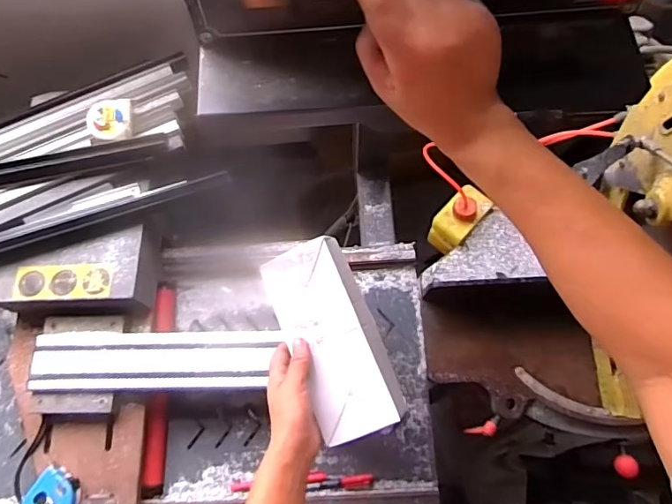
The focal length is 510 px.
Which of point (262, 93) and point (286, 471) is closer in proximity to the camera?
point (262, 93)

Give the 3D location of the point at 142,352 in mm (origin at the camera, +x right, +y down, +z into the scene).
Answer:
(-275, 142, 727)

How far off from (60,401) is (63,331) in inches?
3.93

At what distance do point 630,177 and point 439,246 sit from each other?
12.81 inches

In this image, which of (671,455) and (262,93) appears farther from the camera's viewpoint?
(262,93)

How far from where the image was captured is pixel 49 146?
0.801 meters

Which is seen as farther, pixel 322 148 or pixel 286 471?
pixel 322 148

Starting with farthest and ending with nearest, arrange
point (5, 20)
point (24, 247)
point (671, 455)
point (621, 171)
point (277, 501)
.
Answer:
point (5, 20), point (24, 247), point (621, 171), point (277, 501), point (671, 455)

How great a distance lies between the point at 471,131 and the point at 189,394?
2.102 feet

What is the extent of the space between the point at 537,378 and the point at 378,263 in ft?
0.980

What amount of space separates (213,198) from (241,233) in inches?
4.22

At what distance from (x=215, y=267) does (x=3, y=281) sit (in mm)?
314

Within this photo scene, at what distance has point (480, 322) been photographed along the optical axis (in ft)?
2.711

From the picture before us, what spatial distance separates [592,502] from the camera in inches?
44.49

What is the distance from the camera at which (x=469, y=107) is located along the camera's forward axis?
344 mm

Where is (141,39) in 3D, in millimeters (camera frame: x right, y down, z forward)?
(-457, -502, 1168)

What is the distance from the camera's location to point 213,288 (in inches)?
33.93

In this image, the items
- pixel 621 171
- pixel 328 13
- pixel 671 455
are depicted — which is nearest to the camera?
pixel 671 455

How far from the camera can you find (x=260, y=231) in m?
1.135

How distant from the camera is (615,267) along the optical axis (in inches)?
13.15

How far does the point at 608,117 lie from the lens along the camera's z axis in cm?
71.9

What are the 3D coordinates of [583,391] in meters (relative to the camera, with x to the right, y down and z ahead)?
(0.379, 0.212, 0.790)

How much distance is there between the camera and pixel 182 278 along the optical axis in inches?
34.29
